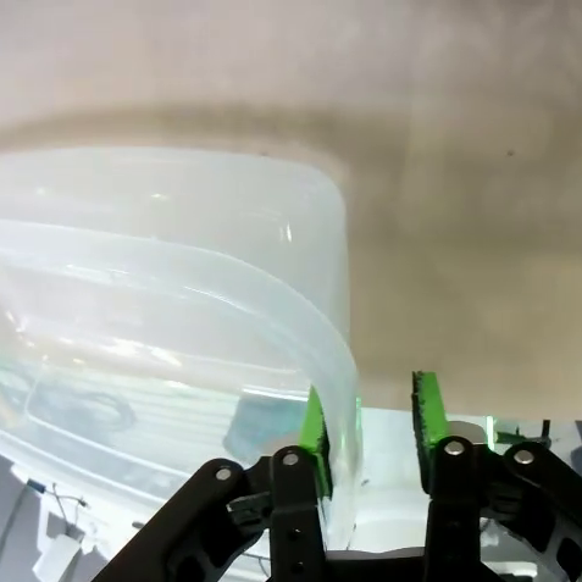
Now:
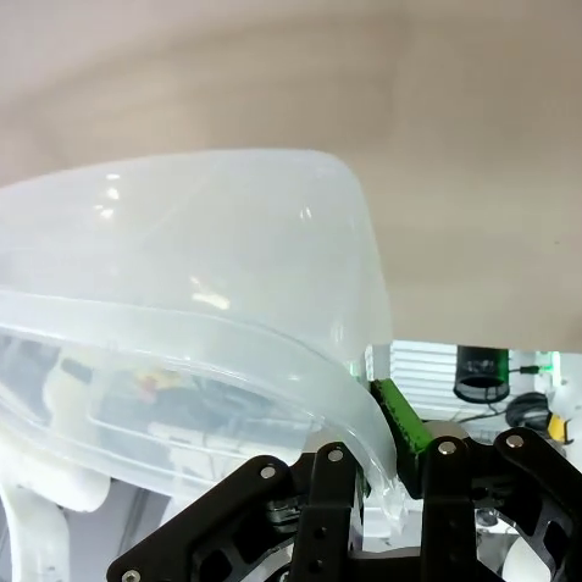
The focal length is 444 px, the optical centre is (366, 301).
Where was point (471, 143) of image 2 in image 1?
[12, 82]
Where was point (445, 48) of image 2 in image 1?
out of view
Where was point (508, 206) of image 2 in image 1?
[72, 159]
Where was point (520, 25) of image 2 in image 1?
out of view
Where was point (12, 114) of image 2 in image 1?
out of view
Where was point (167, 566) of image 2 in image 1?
on the gripper
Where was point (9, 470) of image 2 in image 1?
out of view
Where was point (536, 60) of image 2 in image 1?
out of view
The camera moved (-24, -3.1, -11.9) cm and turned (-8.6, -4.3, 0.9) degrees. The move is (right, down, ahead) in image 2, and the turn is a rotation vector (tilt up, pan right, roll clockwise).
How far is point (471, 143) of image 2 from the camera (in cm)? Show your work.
In image 1: (12, 82)
Lens distortion: too large to triangulate
Depth by eye ≈ 26.8 cm
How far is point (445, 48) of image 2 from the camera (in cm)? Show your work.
In image 1: out of view, so can't triangulate
Depth by eye ≈ 22.2 cm
